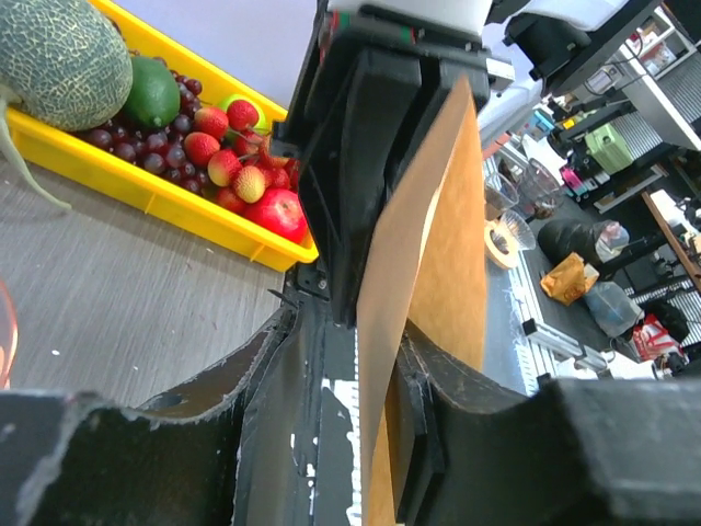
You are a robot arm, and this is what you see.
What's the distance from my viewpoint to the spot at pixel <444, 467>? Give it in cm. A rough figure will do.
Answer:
It's 6 centimeters away.
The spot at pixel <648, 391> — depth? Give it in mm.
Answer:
Somewhere near 34 millimeters.
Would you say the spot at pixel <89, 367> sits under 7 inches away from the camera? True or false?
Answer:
False
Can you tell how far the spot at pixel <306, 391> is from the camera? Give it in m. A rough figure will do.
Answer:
0.47 meters, roughly.
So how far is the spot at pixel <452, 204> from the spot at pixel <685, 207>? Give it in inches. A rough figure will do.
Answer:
Straight line: 137 inches.
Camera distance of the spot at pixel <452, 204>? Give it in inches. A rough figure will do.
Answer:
Somewhere near 5 inches.
